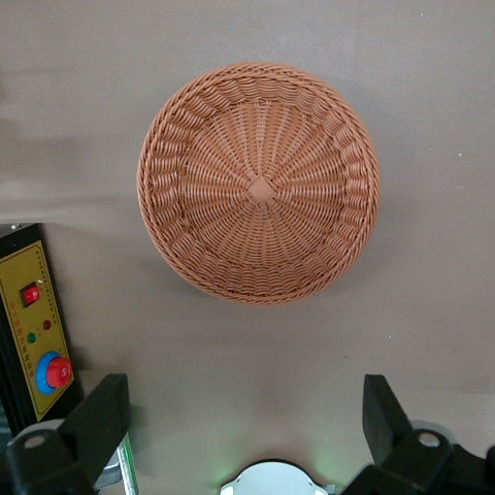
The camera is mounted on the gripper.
- How much farther forward along the gripper's axis is the basket at pixel 257,184 than the fingertips?
- Around 0.371 meters to go.
- wrist camera: gripper needs up or down to point at the basket at pixel 257,184?
- Go up to aim at the basket at pixel 257,184.
